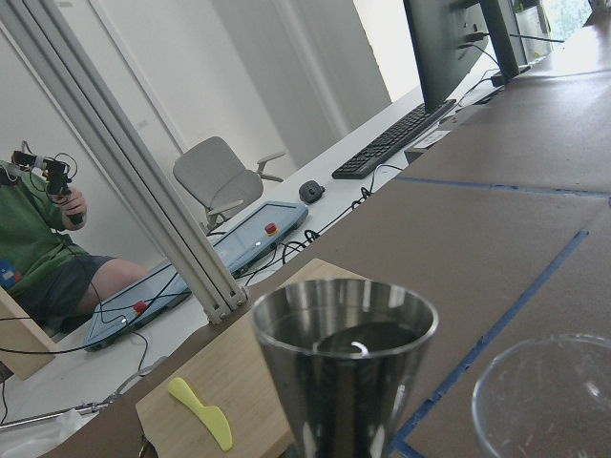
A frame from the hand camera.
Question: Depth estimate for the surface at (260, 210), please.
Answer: 1.30 m

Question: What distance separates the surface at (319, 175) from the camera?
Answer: 1.42 m

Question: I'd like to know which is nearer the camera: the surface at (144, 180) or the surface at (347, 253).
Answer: the surface at (144, 180)

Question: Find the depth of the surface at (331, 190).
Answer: 1.26 m

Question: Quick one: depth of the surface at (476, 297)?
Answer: 0.50 m

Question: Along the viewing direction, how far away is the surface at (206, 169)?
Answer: 2.27 m

